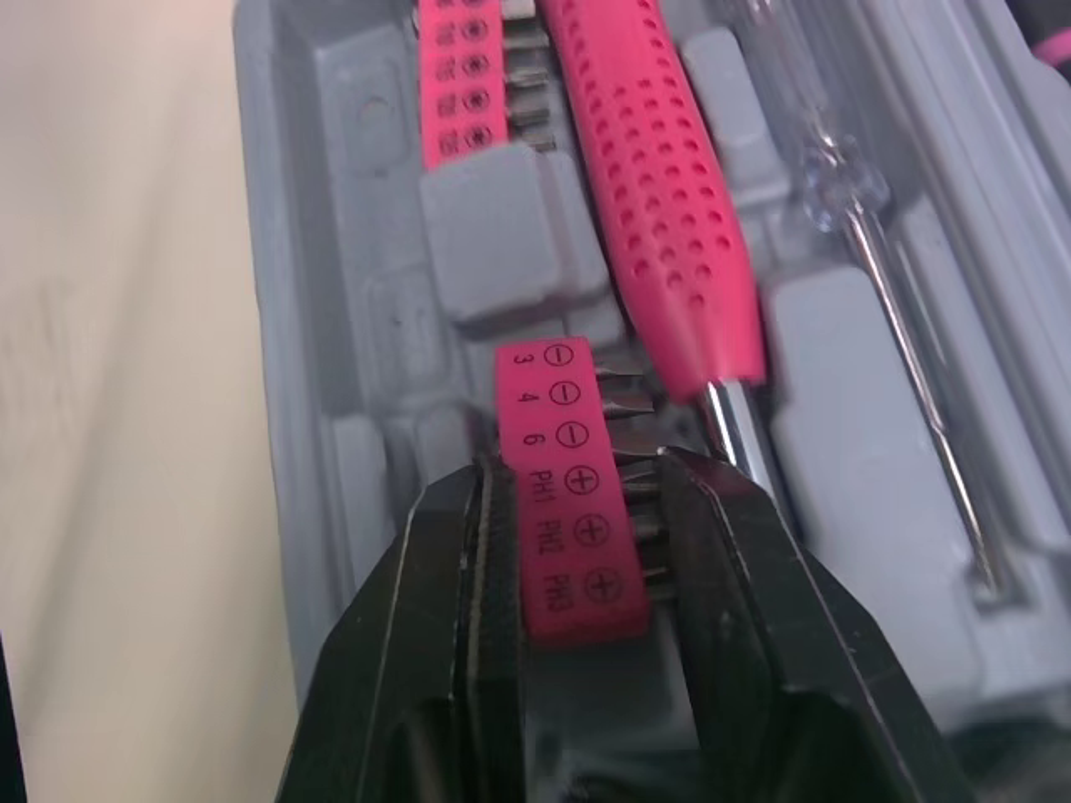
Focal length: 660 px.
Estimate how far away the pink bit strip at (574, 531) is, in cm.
10.0
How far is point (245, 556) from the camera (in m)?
0.123
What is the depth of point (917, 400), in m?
0.097
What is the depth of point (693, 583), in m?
0.081
